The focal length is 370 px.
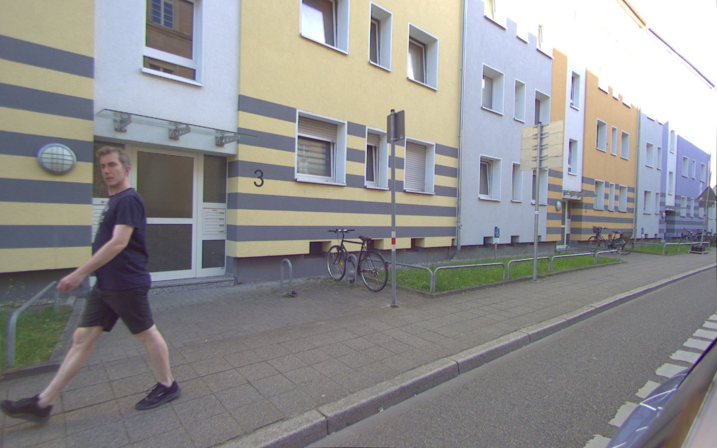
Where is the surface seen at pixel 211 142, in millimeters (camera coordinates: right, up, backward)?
(-2393, 1260, -6260)

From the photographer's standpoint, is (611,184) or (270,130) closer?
(270,130)

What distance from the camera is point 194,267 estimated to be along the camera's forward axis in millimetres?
6497

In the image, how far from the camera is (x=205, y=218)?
6.59 metres

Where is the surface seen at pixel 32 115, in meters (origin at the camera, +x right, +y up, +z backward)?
(-4.07, 1.27, -4.69)

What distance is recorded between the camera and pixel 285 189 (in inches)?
282

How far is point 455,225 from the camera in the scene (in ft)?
35.6

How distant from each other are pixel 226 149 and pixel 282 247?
2014mm

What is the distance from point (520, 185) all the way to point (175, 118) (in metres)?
11.6

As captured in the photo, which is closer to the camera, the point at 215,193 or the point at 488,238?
the point at 215,193

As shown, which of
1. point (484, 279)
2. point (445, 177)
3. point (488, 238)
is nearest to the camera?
point (484, 279)

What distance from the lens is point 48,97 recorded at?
4784 mm

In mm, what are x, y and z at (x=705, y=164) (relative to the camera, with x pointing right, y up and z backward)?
(27190, 4126, -28602)

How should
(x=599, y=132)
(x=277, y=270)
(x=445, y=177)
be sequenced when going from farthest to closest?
(x=599, y=132) > (x=445, y=177) > (x=277, y=270)

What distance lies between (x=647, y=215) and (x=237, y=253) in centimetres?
2478

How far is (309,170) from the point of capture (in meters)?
7.92

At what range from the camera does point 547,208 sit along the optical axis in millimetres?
14390

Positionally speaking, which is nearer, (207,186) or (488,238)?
(207,186)

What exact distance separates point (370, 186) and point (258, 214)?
2.85 meters

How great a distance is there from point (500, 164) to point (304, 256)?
7.99 metres

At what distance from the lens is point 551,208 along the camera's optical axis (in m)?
14.6

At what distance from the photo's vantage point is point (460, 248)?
1087 centimetres

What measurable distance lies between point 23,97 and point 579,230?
18.8 metres
